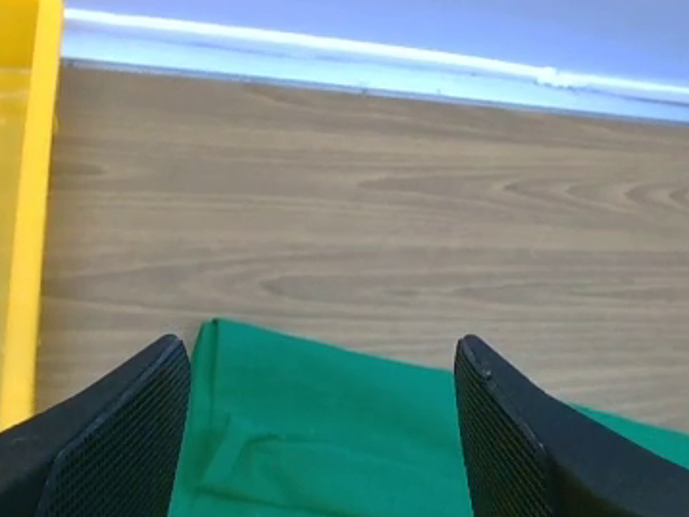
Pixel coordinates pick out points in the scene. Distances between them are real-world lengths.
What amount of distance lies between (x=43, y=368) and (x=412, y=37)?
1.064ft

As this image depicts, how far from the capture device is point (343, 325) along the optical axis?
415 mm

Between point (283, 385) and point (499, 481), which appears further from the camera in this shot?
point (283, 385)

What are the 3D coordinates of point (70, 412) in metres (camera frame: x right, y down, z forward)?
(-0.038, 0.021, 0.104)

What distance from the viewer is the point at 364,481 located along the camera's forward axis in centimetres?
37.3

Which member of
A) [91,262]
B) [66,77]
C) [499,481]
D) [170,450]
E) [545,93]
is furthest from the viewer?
[545,93]

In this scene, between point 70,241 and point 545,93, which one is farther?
point 545,93

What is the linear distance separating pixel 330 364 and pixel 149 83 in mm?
205

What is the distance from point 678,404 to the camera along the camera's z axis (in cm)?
44.8

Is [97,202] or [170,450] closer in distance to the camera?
[170,450]

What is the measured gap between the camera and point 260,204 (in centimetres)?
43.6

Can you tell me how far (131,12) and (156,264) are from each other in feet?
0.591

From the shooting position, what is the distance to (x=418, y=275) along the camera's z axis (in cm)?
44.3

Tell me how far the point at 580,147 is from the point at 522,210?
0.079 meters

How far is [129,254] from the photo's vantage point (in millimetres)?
402

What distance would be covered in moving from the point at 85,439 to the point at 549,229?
0.424 metres

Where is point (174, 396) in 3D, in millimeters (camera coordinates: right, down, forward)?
(-31, 25, 137)

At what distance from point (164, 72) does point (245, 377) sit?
0.203m

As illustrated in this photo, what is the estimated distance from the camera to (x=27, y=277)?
0.318 metres

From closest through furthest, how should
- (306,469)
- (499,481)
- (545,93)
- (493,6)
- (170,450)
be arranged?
(499,481), (170,450), (306,469), (493,6), (545,93)

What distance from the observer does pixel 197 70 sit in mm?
474

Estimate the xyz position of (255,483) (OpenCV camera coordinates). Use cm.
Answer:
(-4.3, 10.8, 36.0)

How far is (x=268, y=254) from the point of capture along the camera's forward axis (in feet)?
1.389
